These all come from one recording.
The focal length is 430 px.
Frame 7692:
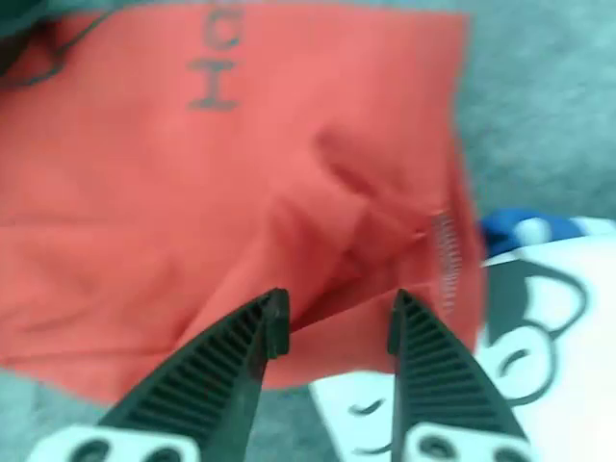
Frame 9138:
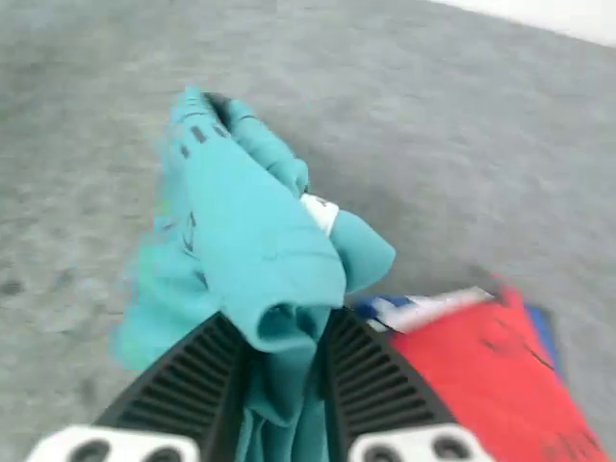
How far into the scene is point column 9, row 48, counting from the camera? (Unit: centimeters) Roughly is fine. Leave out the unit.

28

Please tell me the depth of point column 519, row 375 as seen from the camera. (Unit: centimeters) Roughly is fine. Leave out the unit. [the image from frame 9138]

22

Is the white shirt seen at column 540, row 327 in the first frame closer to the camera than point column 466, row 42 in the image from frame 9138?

Yes.

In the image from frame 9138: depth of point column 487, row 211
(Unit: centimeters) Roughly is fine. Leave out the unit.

34

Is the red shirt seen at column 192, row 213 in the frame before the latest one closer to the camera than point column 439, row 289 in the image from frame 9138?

Yes.

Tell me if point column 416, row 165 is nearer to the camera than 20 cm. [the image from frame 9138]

No.

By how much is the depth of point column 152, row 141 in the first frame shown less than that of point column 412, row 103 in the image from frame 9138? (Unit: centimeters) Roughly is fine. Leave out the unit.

19

